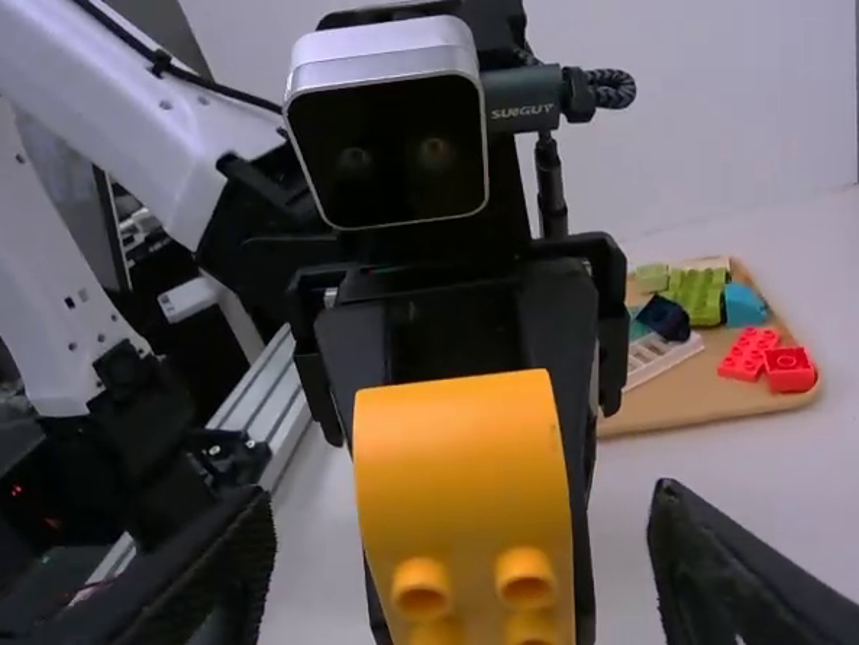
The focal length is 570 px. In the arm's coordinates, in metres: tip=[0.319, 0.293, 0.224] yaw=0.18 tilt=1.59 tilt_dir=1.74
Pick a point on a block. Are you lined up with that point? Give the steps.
Block: at (459, 460)
Where the gripper would land if it went straight down: (459, 513)
Offset right in the image ≈ 0.004 m
Offset up in the image ≈ -0.004 m
Image right, in the arm's axes = (cos(yaw), sin(yaw)) = (cos(0.18), sin(0.18)) = (0.984, 0.179)
Image up, in the arm's axes = (-sin(yaw), cos(yaw)) = (-0.179, 0.984)
Move = offset right × image right + offset up × image up = 0.004 × (0.984, 0.179) + (-0.004) × (-0.179, 0.984) = (0.005, -0.003) m
New position = tip + move = (0.319, 0.293) + (0.005, -0.003) = (0.324, 0.290) m
Length of the move = √(0.005² + (-0.003)²) = 0.006 m
Lined up (within 0.02 m)? 0.006 < 0.02, so yes
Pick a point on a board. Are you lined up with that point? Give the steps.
Board: at (685, 405)
Where the gripper would land if it went straight down: (459, 513)
Offset right in the image ≈ 0.124 m
Offset up in the image ≈ 0.324 m
Image right, in the arm's axes = (cos(yaw), sin(yaw)) = (cos(0.18), sin(0.18)) = (0.984, 0.179)
Image up, in the arm's axes = (-sin(yaw), cos(yaw)) = (-0.179, 0.984)
Move = offset right × image right + offset up × image up = 0.124 × (0.984, 0.179) + 0.324 × (-0.179, 0.984) = (0.064, 0.341) m
New position = tip + move = (0.319, 0.293) + (0.064, 0.341) = (0.383, 0.634) m
Length of the move = √(0.064² + 0.341²) = 0.347 m
Lined up (within 0.02 m)? 0.347 ≥ 0.02, so no
